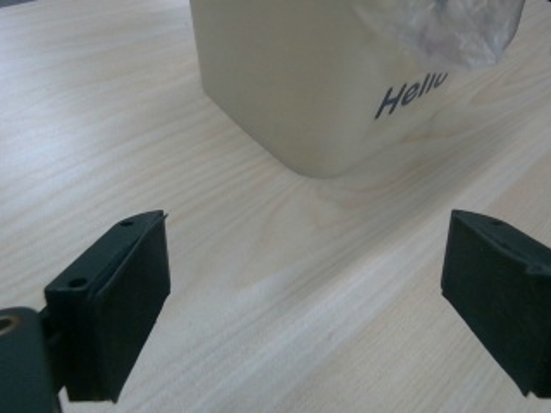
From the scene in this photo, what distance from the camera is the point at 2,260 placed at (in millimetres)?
182

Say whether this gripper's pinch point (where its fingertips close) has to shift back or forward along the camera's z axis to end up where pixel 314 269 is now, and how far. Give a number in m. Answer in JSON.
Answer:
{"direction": "forward", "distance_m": 0.078}

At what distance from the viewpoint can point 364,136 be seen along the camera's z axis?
217 millimetres

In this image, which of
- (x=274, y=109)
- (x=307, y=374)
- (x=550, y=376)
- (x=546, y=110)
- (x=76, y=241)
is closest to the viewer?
(x=550, y=376)

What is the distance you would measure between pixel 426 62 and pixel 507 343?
133 mm

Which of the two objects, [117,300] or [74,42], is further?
[74,42]

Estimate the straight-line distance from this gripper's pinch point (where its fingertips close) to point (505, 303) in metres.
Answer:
0.054

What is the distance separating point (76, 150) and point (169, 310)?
0.127 m

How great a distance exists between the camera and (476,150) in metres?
0.260

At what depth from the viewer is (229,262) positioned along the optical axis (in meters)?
0.191

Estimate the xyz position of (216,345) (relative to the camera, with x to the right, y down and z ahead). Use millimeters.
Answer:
(-26, 61, 165)

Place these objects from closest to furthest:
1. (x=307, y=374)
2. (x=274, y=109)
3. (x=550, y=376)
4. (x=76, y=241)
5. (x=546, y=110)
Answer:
(x=550, y=376) → (x=307, y=374) → (x=76, y=241) → (x=274, y=109) → (x=546, y=110)

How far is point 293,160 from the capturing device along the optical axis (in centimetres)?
22.9

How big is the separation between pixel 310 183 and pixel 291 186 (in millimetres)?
12

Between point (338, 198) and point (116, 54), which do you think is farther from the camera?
point (116, 54)

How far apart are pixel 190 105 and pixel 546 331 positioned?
0.250 meters

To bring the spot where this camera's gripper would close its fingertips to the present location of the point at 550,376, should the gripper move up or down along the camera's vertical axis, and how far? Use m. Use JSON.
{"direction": "down", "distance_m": 0.023}

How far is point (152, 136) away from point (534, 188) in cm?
25.2

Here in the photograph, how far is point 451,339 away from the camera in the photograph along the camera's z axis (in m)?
0.173

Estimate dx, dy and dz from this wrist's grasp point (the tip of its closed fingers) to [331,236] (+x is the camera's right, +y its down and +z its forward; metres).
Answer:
(0.020, 0.009, 0.092)

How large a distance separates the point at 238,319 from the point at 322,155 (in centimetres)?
10.3

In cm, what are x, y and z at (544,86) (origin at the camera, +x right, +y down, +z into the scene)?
(23.5, -10.4, 32.1)

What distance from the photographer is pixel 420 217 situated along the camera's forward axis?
21.8 cm

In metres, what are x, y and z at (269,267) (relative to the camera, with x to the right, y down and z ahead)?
(-0.003, 0.031, 0.191)

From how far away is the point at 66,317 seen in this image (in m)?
0.064

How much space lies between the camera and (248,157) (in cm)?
24.0
